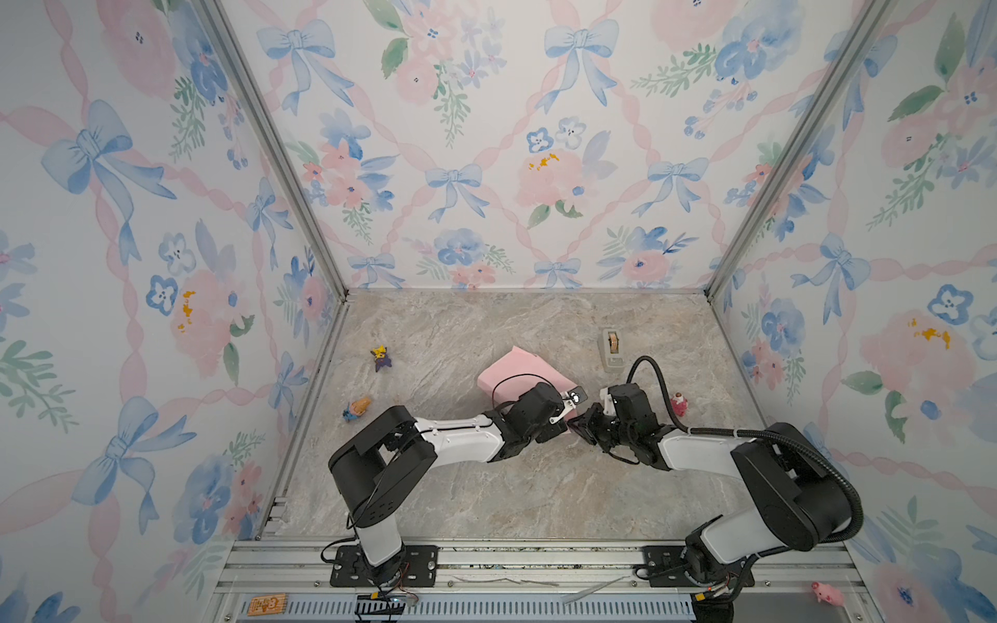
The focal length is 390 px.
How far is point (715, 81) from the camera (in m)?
0.832
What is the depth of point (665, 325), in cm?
117.1
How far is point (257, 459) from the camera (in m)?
0.837
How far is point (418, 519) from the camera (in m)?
0.813
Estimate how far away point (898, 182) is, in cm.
68.5
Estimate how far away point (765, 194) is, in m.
0.998
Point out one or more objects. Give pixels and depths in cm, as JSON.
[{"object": "orange blue toy figure", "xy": [356, 408], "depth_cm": 94.5}, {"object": "purple yellow toy figure", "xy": [381, 359], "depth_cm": 104.4}, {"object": "pink pig toy", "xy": [822, 591], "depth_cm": 71.3}, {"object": "aluminium front rail frame", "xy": [812, 581], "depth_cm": 73.3}]
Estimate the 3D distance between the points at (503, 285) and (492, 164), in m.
0.391
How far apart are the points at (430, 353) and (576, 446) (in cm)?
46.7
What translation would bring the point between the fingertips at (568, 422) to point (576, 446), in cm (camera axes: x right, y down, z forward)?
1.7, 5.4, -1.1
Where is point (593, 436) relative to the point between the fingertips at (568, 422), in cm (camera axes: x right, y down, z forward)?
3.7, 1.0, -9.3
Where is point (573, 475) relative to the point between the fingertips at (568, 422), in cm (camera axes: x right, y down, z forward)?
0.0, 10.6, -5.7
